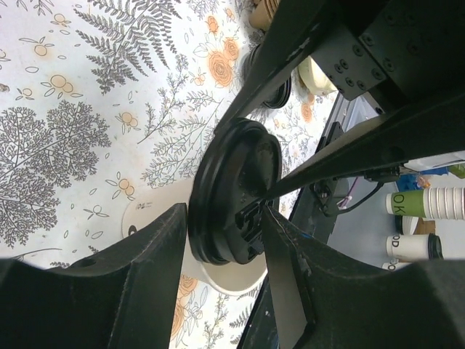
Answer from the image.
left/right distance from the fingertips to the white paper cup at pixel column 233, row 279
6 mm to the right
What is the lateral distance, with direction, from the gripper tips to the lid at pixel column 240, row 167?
8 mm to the right
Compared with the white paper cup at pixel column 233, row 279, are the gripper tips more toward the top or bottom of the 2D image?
top
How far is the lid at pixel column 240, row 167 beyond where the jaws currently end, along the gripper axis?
17 mm
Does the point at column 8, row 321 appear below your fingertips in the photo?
yes
